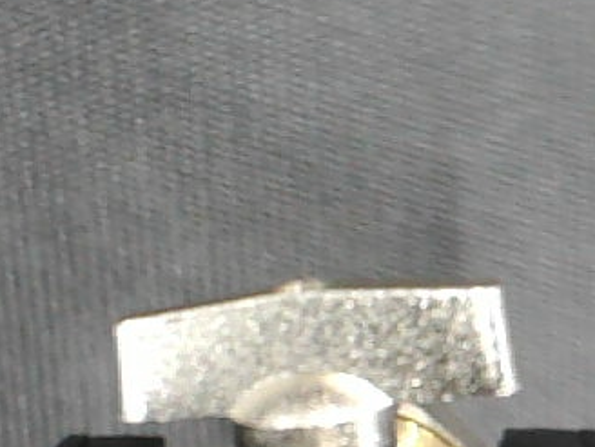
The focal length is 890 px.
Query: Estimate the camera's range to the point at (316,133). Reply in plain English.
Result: That's 14.8 centimeters.
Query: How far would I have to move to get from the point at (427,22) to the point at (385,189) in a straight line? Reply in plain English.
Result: About 2.8 centimeters apart.
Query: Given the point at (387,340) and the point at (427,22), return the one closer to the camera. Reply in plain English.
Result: That's the point at (387,340).
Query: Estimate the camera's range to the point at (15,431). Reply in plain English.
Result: Maybe 15.1 centimeters.
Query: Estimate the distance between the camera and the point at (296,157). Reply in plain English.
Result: That's 14.8 centimeters.
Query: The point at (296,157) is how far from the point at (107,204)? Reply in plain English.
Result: Around 3.2 centimeters, point to point.
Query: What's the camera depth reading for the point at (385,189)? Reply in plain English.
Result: The depth is 14.9 centimeters.
